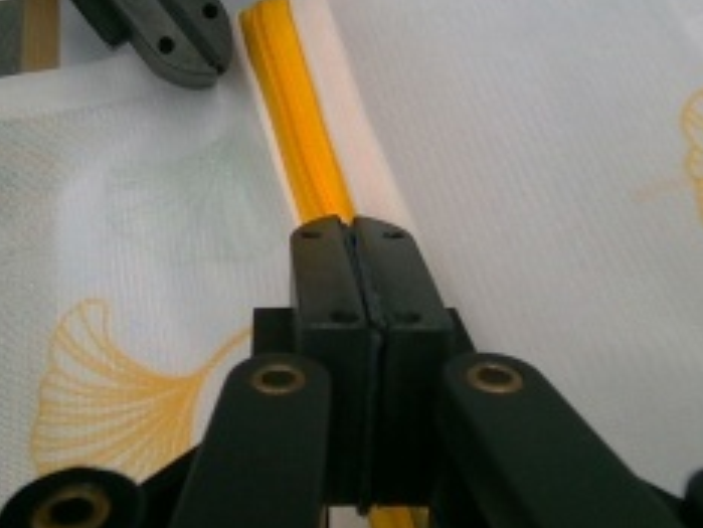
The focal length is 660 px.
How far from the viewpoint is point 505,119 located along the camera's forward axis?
125 millimetres

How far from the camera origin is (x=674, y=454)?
10.4cm

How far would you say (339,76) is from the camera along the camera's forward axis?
13.2 cm

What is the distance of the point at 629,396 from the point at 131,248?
9.3 cm

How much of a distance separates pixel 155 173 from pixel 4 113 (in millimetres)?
40

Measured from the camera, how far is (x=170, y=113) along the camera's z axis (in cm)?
14.1

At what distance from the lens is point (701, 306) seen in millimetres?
109

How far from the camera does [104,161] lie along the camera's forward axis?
13.8cm

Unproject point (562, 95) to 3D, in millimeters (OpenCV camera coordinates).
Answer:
(39, -32, 125)

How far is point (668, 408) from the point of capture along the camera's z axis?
0.10 m

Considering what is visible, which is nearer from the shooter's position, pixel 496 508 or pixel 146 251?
pixel 496 508

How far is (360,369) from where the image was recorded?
0.249 feet

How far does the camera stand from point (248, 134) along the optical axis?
135 millimetres

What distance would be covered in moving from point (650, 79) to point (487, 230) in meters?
0.04

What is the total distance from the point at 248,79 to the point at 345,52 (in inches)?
0.86

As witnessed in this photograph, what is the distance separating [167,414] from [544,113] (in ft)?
0.29

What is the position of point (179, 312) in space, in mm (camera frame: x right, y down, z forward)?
(-33, 9, 122)

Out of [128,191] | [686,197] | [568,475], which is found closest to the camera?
[568,475]

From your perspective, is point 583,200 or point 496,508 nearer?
point 496,508

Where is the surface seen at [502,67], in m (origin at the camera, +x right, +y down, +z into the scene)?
(0.029, -0.038, 0.129)

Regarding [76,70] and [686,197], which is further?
[76,70]

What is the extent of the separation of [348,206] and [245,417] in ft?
0.22

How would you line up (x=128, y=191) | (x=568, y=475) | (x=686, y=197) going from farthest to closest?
1. (x=128, y=191)
2. (x=686, y=197)
3. (x=568, y=475)
